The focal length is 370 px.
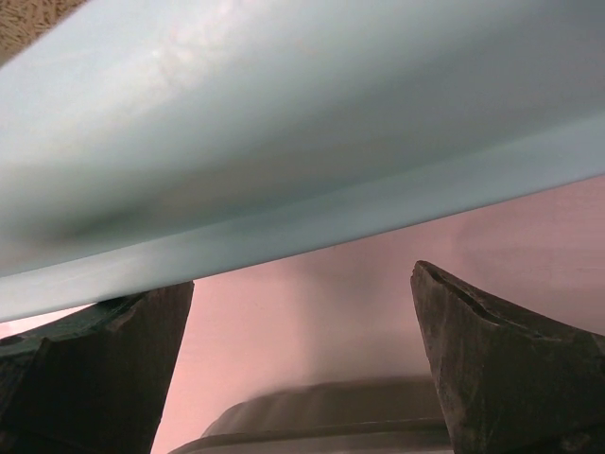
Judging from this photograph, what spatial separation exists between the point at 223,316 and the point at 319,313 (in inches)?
2.02

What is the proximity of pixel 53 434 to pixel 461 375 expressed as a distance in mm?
98

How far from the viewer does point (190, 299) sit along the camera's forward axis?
0.147 m

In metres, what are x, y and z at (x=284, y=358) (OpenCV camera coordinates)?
(-0.011, 0.070, 0.195)

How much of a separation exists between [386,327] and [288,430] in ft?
0.231

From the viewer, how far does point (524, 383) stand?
74mm

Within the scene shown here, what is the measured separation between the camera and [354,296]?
0.609ft

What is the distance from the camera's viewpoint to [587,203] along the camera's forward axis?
166mm

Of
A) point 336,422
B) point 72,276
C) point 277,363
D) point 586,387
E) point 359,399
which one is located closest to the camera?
point 586,387

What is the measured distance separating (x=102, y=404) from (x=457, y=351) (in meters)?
0.092

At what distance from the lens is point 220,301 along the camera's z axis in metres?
0.195

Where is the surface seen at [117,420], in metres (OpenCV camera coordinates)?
(-0.046, 0.047, 0.089)

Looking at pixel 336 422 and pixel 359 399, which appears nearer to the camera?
pixel 336 422

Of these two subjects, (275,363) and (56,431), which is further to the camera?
(275,363)

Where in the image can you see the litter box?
[283, 142]

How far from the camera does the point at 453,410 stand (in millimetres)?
109

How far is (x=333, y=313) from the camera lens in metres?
0.188

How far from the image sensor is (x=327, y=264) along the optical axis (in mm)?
184
